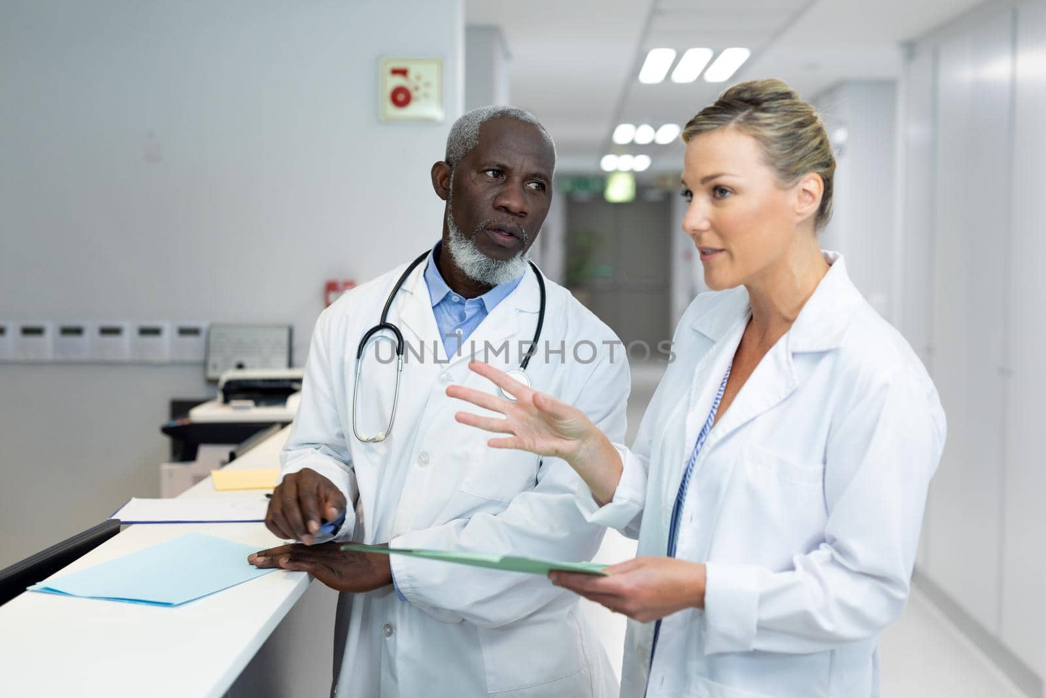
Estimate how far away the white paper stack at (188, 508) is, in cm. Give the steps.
Edge pixels: (116, 511), (265, 509)
Physical size ≈ 29.6 cm
Size in pixels = √((265 − 116)² + (511 − 509)²) = 149 px
Focal length ≈ 870 px
Depth = focal length × physical size ÷ size in pixels = 870 × 29.6 ÷ 149 = 172.8 cm
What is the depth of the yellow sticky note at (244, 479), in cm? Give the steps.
Edge pixels: (212, 480), (278, 479)
Physical size ≈ 15.3 cm
Size in pixels = √((278 − 212)² + (480 − 479)²) = 66 px
Depth = focal length × physical size ÷ size in pixels = 870 × 15.3 ÷ 66 = 201.7 cm
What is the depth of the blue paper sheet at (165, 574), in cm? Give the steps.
Edge pixels: (29, 589), (271, 571)
Physical size ≈ 36.8 cm
Size in pixels = √((271 − 29)² + (589 − 571)²) = 243 px
Depth = focal length × physical size ÷ size in pixels = 870 × 36.8 ÷ 243 = 131.8 cm
